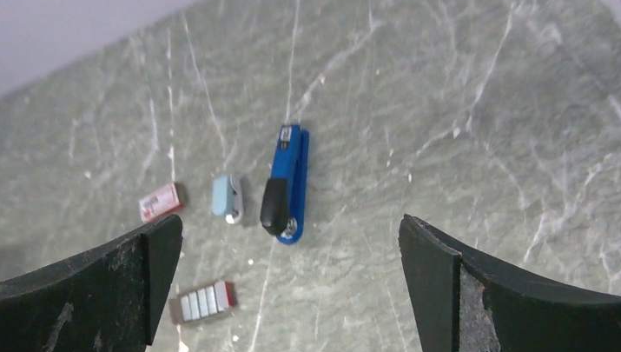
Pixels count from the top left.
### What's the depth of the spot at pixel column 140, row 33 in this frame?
0.707 m

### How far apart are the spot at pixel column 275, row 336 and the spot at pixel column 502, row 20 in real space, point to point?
0.475 m

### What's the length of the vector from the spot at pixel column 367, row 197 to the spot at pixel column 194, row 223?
0.251 m

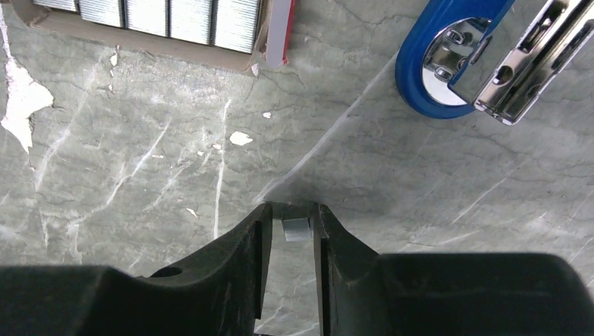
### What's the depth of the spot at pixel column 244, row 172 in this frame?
0.141 m

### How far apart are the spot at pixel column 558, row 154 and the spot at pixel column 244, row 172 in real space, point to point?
0.132 m

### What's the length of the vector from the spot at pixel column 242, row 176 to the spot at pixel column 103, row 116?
0.059 m

